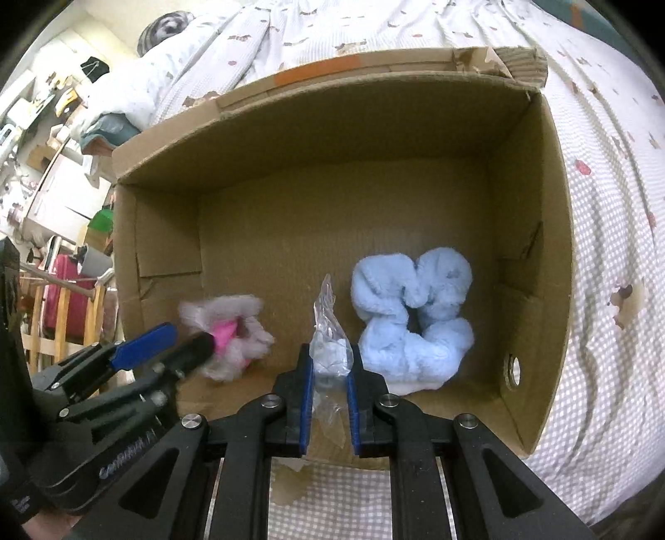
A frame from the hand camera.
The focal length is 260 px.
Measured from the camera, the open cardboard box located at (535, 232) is 3.9 inches away.
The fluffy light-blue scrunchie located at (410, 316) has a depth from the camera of 6.5 inches.
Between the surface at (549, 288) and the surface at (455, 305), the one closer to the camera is the surface at (549, 288).
